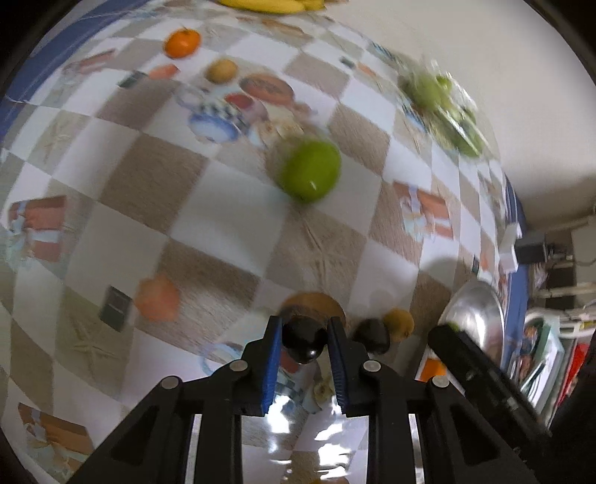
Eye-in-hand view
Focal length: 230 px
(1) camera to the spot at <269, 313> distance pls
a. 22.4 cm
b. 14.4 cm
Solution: b
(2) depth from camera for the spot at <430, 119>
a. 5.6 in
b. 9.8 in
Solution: b
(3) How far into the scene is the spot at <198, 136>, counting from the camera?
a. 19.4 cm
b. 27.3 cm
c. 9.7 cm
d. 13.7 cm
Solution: d
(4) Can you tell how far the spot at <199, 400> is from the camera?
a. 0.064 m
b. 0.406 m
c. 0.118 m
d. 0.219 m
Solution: a
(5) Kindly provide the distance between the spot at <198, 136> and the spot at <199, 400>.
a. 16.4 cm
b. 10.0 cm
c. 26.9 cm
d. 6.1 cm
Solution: a
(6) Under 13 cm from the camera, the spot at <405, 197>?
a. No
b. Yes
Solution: a
